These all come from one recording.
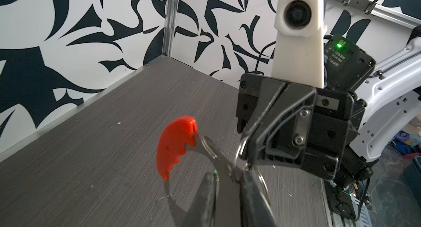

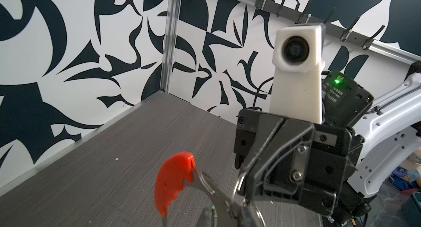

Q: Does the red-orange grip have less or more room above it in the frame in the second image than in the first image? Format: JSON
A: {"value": "more"}
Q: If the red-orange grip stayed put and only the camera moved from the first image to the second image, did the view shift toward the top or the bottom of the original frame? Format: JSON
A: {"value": "the top"}
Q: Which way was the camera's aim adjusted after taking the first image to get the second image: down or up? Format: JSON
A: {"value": "up"}
